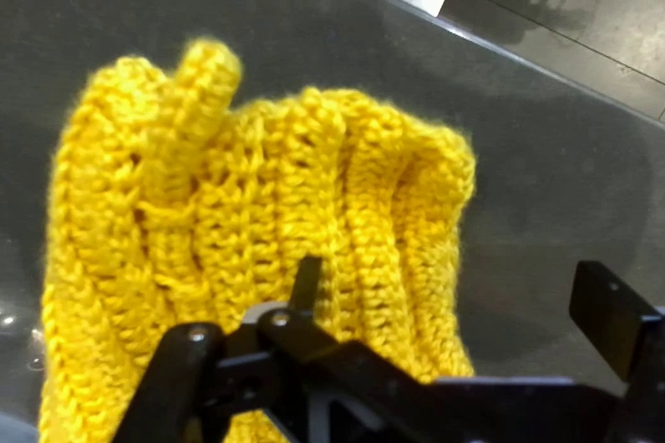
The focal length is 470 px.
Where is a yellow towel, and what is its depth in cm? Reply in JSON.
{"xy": [204, 191], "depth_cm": 13.9}
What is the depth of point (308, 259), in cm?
15.1
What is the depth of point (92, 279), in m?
0.149
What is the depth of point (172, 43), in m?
0.172
